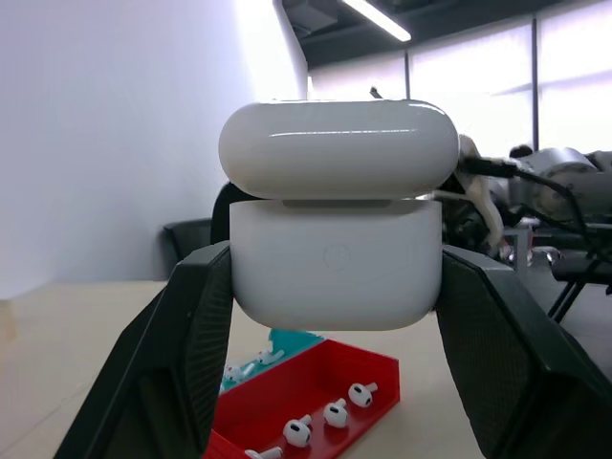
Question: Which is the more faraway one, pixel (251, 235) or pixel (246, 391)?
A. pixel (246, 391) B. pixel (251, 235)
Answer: A

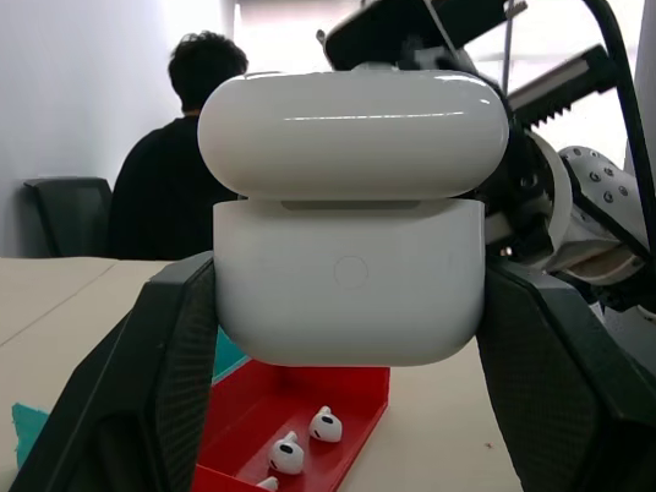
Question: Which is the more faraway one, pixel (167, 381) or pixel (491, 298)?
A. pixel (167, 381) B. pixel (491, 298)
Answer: B

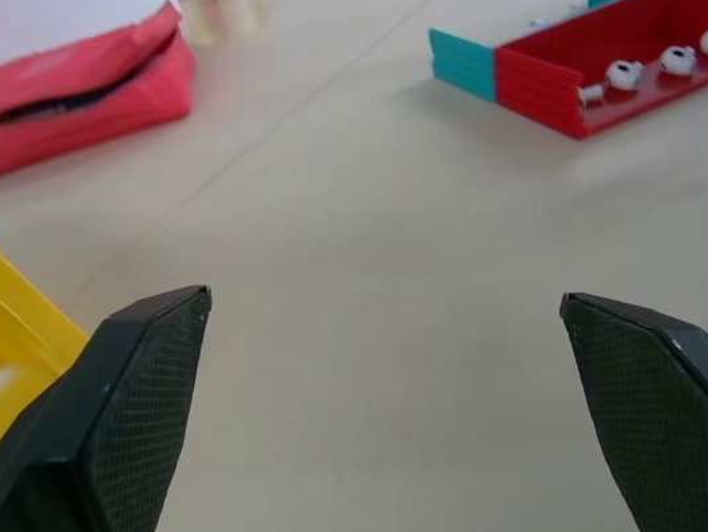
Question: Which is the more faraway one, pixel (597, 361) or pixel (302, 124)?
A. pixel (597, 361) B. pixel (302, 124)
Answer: B

